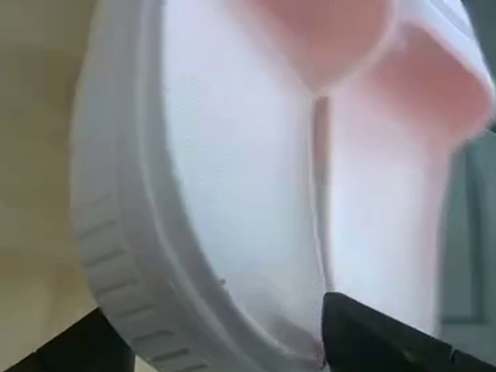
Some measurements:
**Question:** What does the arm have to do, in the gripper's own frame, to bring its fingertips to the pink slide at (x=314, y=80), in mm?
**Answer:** right by 36 millimetres, then up by 49 millimetres, then forward by 94 millimetres

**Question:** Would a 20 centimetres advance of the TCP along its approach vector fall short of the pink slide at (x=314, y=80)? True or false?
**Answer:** false

